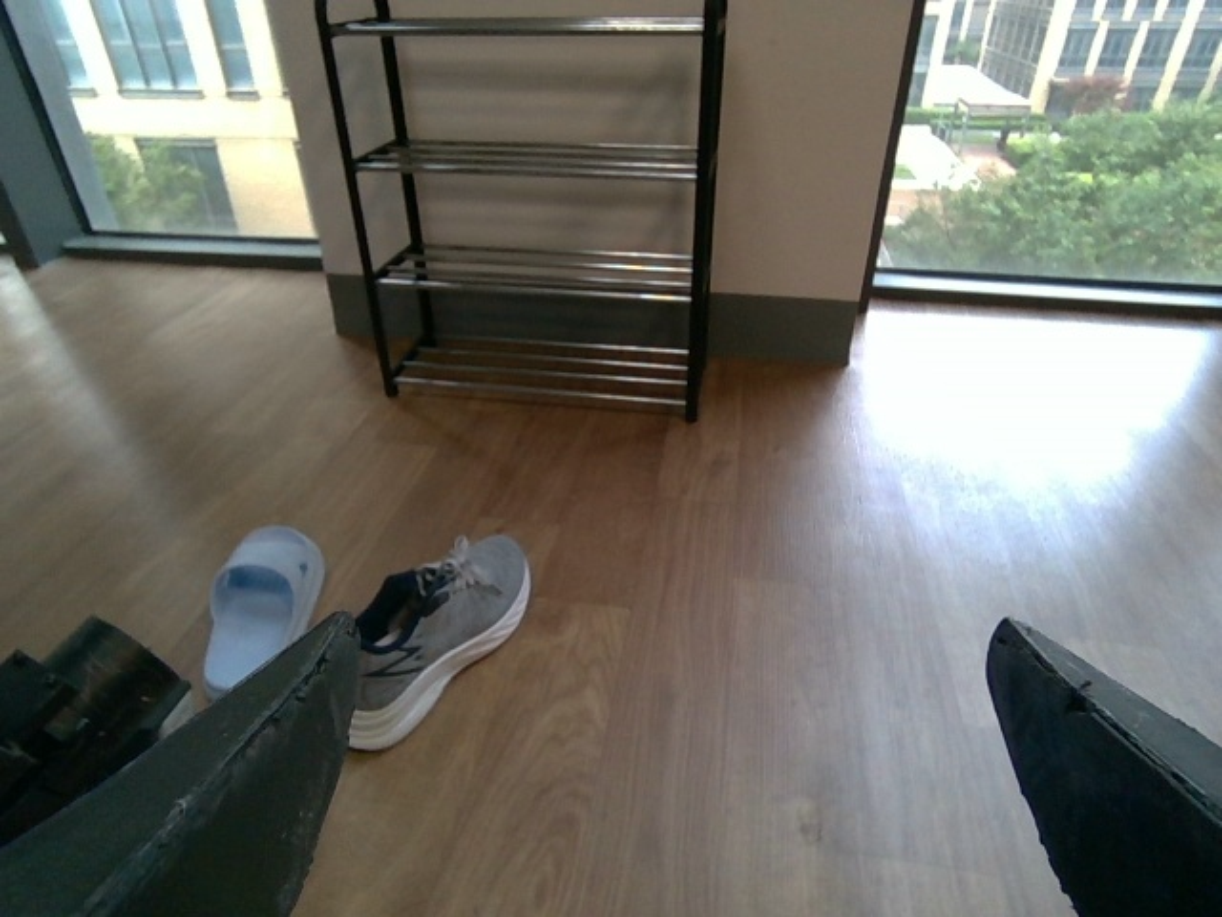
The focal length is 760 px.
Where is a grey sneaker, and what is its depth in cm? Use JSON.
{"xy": [438, 610], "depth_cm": 74.1}
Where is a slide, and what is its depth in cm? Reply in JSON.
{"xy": [262, 598], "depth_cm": 77.5}
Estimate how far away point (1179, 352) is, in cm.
141.2
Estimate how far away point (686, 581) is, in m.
0.867
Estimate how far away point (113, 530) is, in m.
0.936
